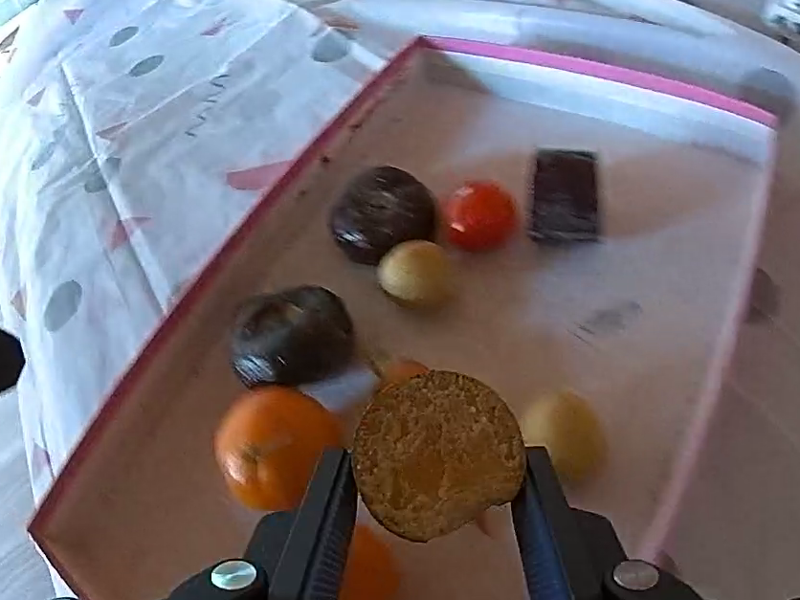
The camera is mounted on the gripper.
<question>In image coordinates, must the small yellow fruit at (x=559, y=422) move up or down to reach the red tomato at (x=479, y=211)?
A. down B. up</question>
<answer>B</answer>
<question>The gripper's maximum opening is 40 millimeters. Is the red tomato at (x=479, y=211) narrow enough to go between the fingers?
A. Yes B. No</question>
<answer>A</answer>
